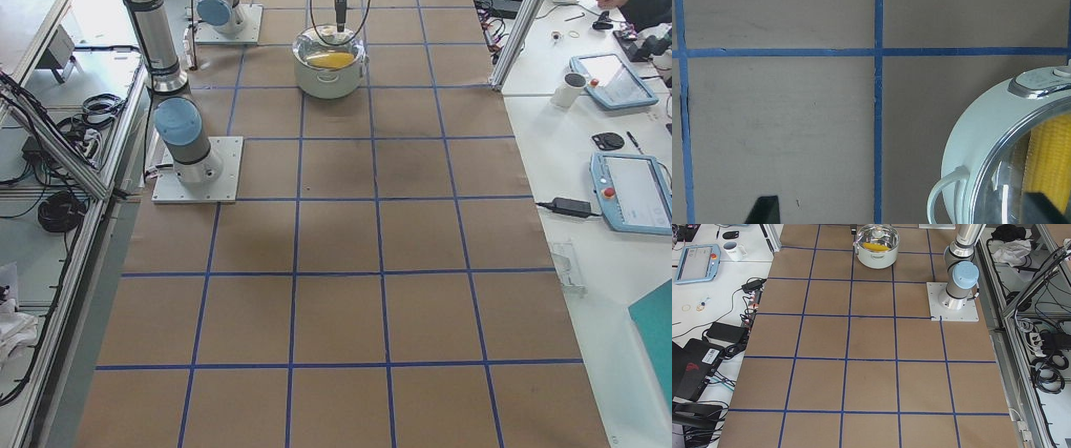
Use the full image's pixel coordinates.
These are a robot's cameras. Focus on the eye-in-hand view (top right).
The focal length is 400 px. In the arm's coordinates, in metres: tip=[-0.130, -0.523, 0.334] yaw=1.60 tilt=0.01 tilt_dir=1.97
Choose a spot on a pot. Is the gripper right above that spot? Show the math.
Pot: at (971, 146)
Where the gripper would land: (873, 80)
Error right in the image: about 0.095 m
Error up in the image: about -0.055 m
Image right, in the arm's axes = (cos(yaw), sin(yaw)) = (cos(1.60), sin(1.60)) = (-0.029, 1.000)
Image up, in the arm's axes = (-sin(yaw), cos(yaw)) = (-1.000, -0.029)
Move = error right * image right + error up * image up = 0.095 * (-0.029, 1.000) + (-0.055) * (-1.000, -0.029) = (0.052, 0.097) m
Target = tip + move = (-0.130, -0.523) + (0.052, 0.097) = (-0.078, -0.426) m
Distance to move = sqrt(0.052^2 + 0.097^2) = 0.110 m
Lined up (within 0.02 m)? 0.110 >= 0.02, so no
